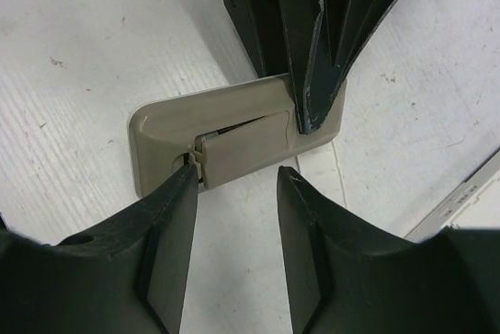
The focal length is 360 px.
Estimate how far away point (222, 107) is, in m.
0.16
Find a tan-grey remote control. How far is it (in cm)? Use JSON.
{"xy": [227, 125], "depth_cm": 16.5}
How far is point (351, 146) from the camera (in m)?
0.25
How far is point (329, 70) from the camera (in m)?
0.18
